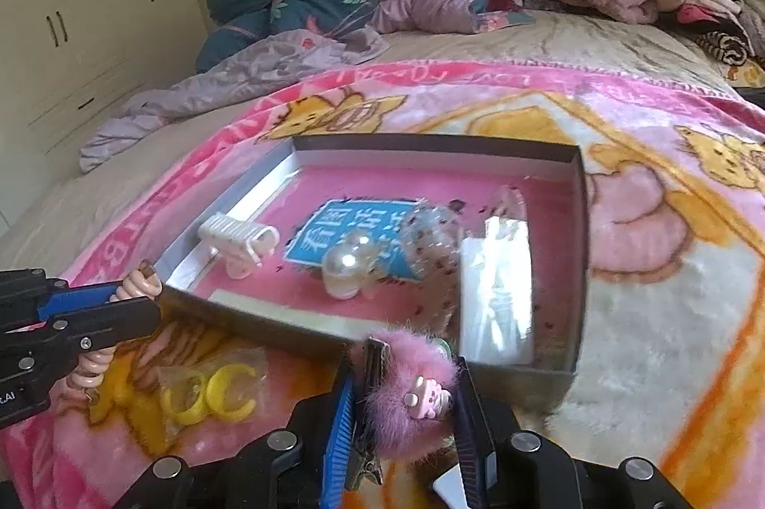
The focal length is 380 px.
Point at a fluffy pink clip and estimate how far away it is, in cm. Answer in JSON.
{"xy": [404, 405], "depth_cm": 9.3}
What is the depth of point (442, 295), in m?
0.21
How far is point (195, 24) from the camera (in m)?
2.08
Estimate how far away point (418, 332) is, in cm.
21.1
